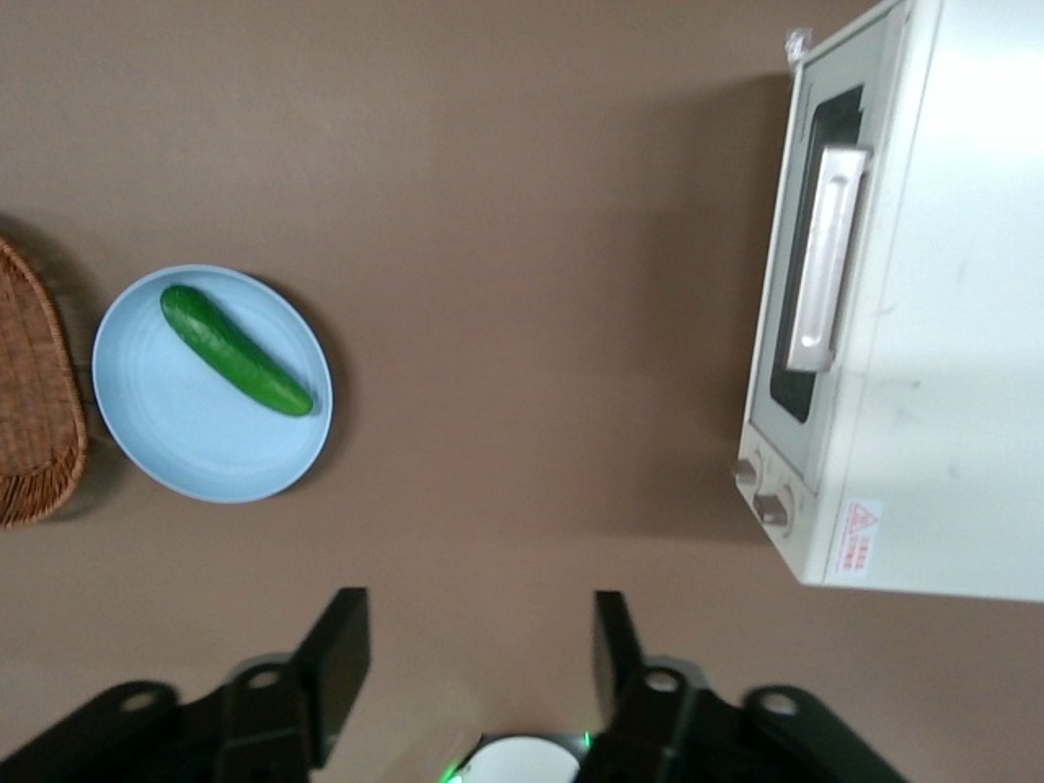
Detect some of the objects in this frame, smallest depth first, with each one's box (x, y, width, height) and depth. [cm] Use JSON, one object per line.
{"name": "white toaster oven", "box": [736, 0, 308, 600], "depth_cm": 38.0}
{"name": "green cucumber", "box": [160, 284, 153, 132], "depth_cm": 54.7}
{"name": "light blue plate", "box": [93, 266, 240, 236], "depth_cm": 60.6}
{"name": "brown wicker basket", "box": [0, 238, 88, 291], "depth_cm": 61.0}

